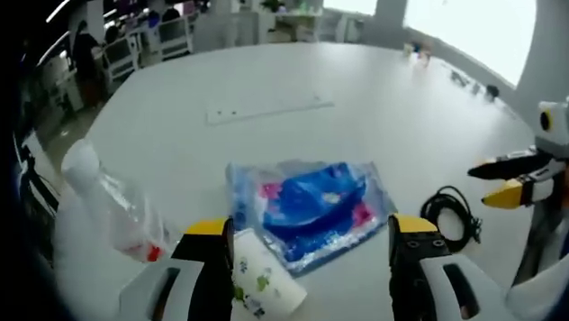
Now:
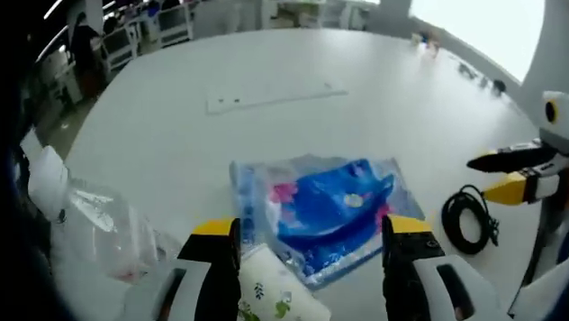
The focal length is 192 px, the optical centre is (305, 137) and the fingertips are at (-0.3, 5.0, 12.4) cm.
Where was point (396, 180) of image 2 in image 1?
[370, 181]
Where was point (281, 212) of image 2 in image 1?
[267, 206]
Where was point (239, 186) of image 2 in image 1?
[234, 184]
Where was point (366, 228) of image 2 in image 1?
[343, 222]
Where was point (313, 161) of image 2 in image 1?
[300, 166]
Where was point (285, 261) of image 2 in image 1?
[268, 244]
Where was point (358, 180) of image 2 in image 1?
[337, 181]
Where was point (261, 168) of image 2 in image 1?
[253, 170]
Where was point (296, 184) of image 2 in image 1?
[282, 184]
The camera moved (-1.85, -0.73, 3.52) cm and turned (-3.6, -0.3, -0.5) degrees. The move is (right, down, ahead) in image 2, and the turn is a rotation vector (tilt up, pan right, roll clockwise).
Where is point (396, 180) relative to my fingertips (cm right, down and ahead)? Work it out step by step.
Same point in image 1: (370, 181)
Lens distortion: too large to triangulate
Depth by eye ≈ 22.1 cm
Right of the camera ≈ 11.7 cm
Down from the camera ≈ 5.5 cm
From the fingertips = (right, down, depth) - fingertips = (11.7, 5.5, 22.1) - (-0.3, 5.0, 12.4) = (12.0, 0.5, 9.7) cm
Is that point where the fingertips would close? no
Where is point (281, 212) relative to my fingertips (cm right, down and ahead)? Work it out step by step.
Same point in image 1: (267, 206)
Lens distortion: small
Corrected for the turn = (267, 206) rotated by (3.6, 0.3, 0.5) degrees = (268, 192)
Disparity in y = 192 - 212 = -20 px
Pixels from centre = 192 - 137 = 55 px
Depth = (focal length · move down - pixels from centre · move ahead) / disparity = (192 · (-0.73) - 55 · 3.52) / (-20) = (-140.16 - 193.6) / (-20) = -333.76 / (-20) = 16.7 cm
Right of the camera ≈ -2.2 cm
Down from the camera ≈ 6.9 cm
From the fingertips = (right, down, depth) - fingertips = (-2.2, 6.9, 16.7) - (-0.3, 5.0, 12.4) = (-1.9, 1.9, 4.3) cm
Is that point where the fingertips would close? no
